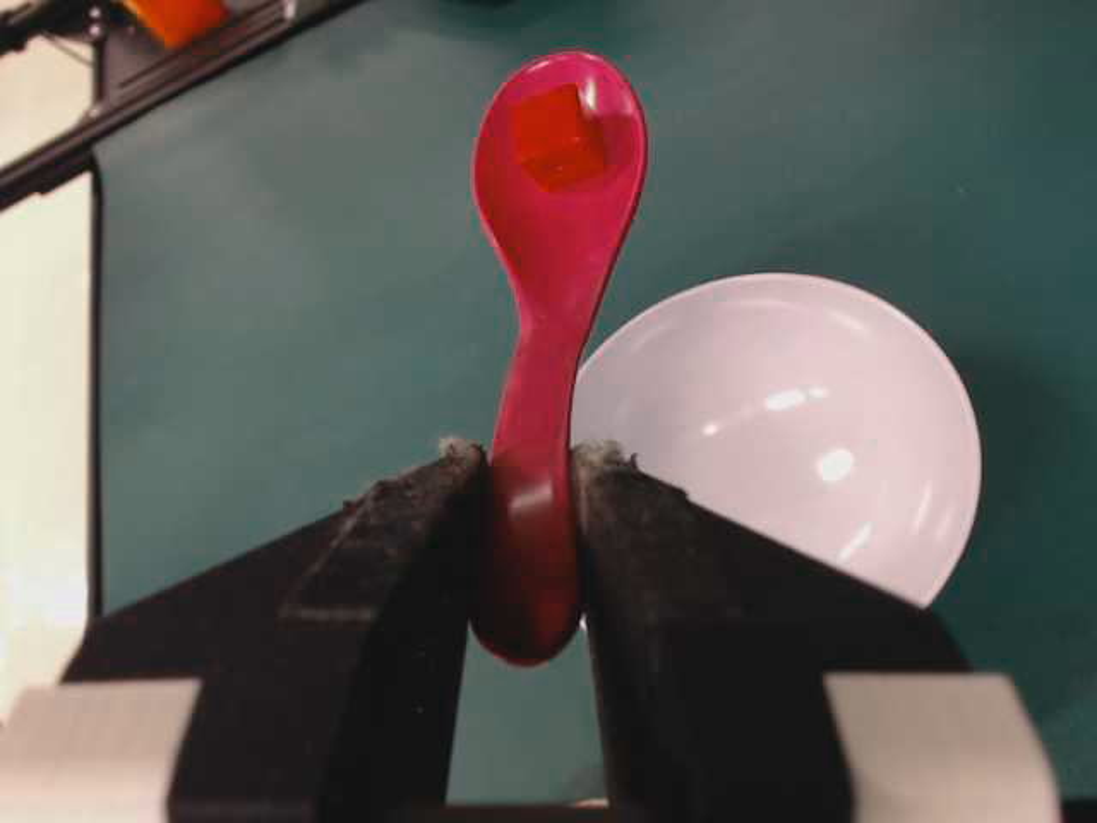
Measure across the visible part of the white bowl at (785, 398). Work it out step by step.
Physical span ≈ 13.8 cm
Edge pixels: (625, 324), (977, 489)
Apparent span = sqrt((977 - 625)^2 + (489 - 324)^2) = 389 px
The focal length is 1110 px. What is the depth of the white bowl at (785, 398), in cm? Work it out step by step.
Distance from the camera = focal length * physical span / apparent span = 1110 * 13.8 / 389 = 39.4 cm
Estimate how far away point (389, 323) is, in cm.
55.7
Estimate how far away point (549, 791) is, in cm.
42.2
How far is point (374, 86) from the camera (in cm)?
63.9
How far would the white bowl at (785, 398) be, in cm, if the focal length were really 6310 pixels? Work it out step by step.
Distance from the camera = focal length * physical span / apparent span = 6310 * 13.8 / 389 = 223.9 cm
